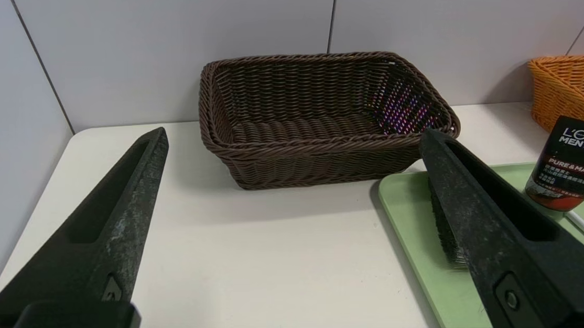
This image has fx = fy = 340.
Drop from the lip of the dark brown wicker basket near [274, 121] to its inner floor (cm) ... 9 cm
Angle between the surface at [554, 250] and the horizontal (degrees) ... 9 degrees
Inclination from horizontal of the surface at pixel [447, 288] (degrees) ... 1 degree
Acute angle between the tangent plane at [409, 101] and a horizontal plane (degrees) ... 77 degrees
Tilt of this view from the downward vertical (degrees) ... 47 degrees
